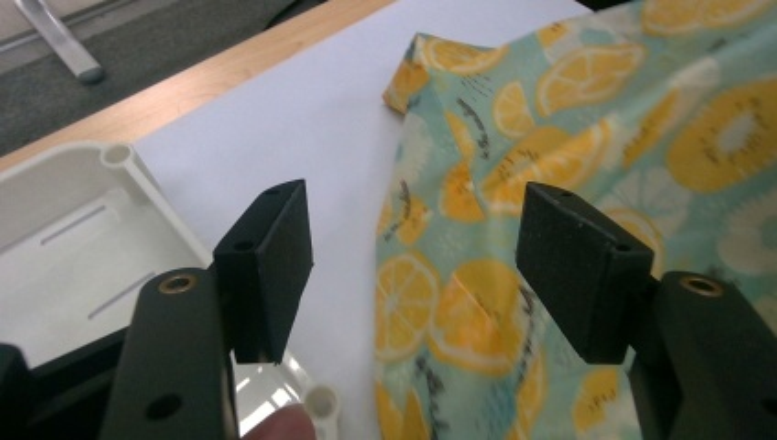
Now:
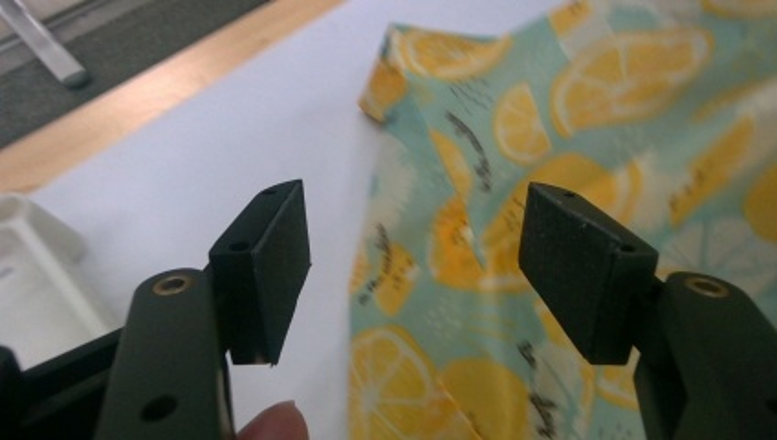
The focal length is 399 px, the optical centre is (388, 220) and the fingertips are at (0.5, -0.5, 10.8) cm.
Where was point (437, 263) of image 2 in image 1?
[446, 207]
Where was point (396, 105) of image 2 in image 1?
[419, 91]
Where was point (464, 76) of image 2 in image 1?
[472, 72]
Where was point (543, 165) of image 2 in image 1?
[527, 138]
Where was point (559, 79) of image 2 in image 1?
[543, 78]
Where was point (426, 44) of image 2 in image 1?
[443, 49]
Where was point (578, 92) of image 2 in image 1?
[555, 87]
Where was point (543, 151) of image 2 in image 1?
[528, 128]
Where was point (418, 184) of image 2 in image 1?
[434, 150]
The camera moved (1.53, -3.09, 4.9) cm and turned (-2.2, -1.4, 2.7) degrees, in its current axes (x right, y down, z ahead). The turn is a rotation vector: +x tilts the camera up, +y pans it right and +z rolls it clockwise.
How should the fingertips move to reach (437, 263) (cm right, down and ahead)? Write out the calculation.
In image 1: (446, 207)
Lens distortion: small
Corrected for the turn = (446, 207) rotated by (2.2, 1.4, -2.7) degrees = (455, 189)
Parallax in y = 189 - 263 = -74 px
Pixels from centre = 189 - 220 = -31 px
Depth = (focal length * move down - pixels from centre * move ahead) / parallax = (399 * (-3.09) - (-31) * 4.9) / (-74) = (-1232.91 - (-151.9)) / (-74) = -1081.01 / (-74) = 14.6 cm
Right of the camera = (x - centre x) * depth / focal length = (437 - 388) * 14.6 / 399 = 1.8 cm
Down from the camera = (y - centre y) * depth / focal length = (263 - 220) * 14.6 / 399 = 1.6 cm
Offset = (right, down, depth) - fingertips = (1.8, 1.6, 14.6) - (0.5, -0.5, 10.8) = (1.3, 2.1, 3.8) cm
Between the fingers? no
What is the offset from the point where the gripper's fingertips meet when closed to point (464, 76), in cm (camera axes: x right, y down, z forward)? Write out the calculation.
In image 1: (472, 72)
Lens distortion: small
Corrected for the turn = (472, 72) rotated by (2.2, 1.4, -2.7) degrees = (476, 49)
Parallax in y = 49 - 76 = -27 px
Pixels from centre = 49 - 220 = -171 px
Depth = (focal length * move down - pixels from centre * move ahead) / parallax = (399 * (-3.09) - (-171) * 4.9) / (-27) = (-1232.91 - (-837.9)) / (-27) = -395.01 / (-27) = 14.6 cm
Right of the camera = (x - centre x) * depth / focal length = (464 - 388) * 14.6 / 399 = 2.8 cm
Down from the camera = (y - centre y) * depth / focal length = (76 - 220) * 14.6 / 399 = -5.3 cm
Offset = (right, down, depth) - fingertips = (2.8, -5.3, 14.6) - (0.5, -0.5, 10.8) = (2.3, -4.8, 3.8) cm
Between the fingers? no
